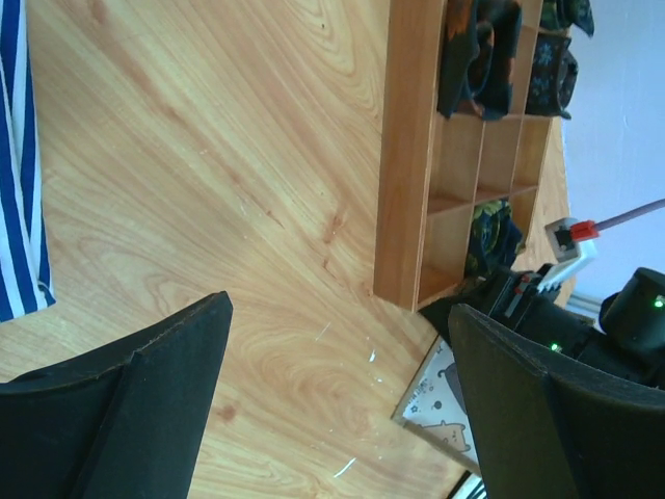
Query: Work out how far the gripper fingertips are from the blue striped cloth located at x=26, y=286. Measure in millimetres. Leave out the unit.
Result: 146
